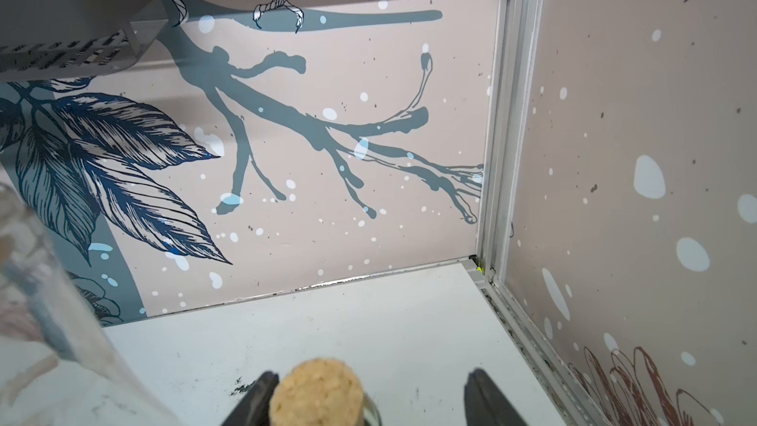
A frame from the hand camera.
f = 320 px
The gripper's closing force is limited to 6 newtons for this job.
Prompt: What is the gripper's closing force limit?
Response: 6 newtons

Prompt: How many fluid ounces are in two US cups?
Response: Two US cups hold 16 US fluid ounces.

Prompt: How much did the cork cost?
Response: The photo can't show what the cork cost, so I can't tell.

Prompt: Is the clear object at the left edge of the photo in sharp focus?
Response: No, the clear object at the left edge looks blurry.

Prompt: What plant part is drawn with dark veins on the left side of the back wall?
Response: Leaves

